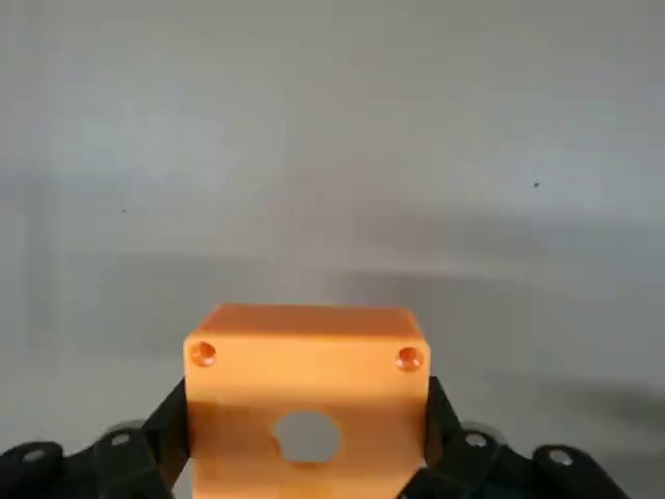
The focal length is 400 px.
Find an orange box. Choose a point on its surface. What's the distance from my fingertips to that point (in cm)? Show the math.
Where the fingertips would meet: pixel (312, 386), depth ≈ 15.6 cm
Orange box: pixel (262, 363), depth ≈ 12.4 cm
Forward = object depth - fingertip depth = 12.4 - 15.6 = -3.2 cm
Right of the fingertips ≈ -1.4 cm
Down from the fingertips ≈ -1.7 cm
Distance = sqrt(forward^2 + right^2 + down^2) = sqrt((-3.2)^2 + (-1.4)^2 + (-1.7)^2) = 3.9 cm
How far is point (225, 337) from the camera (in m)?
0.123
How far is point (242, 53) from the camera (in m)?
0.278
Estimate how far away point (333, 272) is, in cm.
30.3
